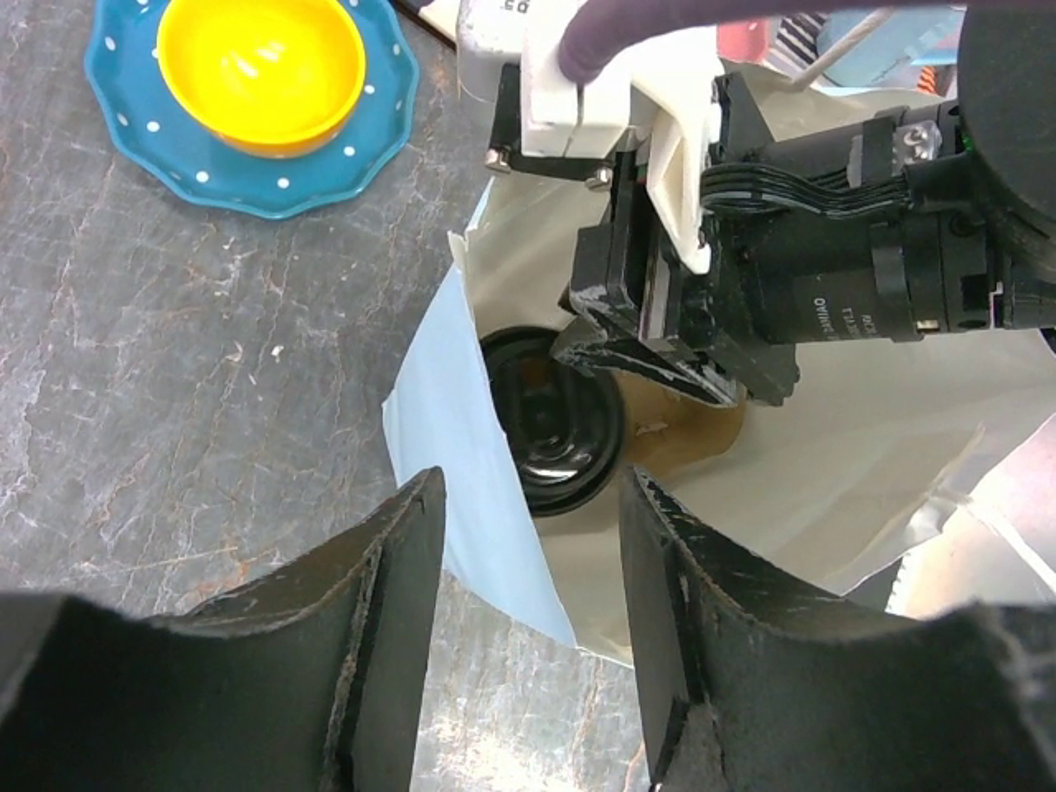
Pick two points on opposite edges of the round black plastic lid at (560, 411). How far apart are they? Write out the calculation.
Physical size: about 8.1 cm
Edges: (532, 326), (590, 497)
Apparent size = sqrt((590 - 532)^2 + (497 - 326)^2) = 181 px
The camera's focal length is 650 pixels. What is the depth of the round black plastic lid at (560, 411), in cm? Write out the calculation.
Distance from the camera = focal length * physical size / apparent size = 650 * 8.1 / 181 = 29.1 cm
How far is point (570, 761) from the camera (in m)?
0.413
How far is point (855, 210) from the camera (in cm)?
15.0
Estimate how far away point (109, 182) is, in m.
0.401
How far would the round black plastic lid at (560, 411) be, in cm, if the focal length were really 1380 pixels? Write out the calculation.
Distance from the camera = focal length * physical size / apparent size = 1380 * 8.1 / 181 = 61.8 cm
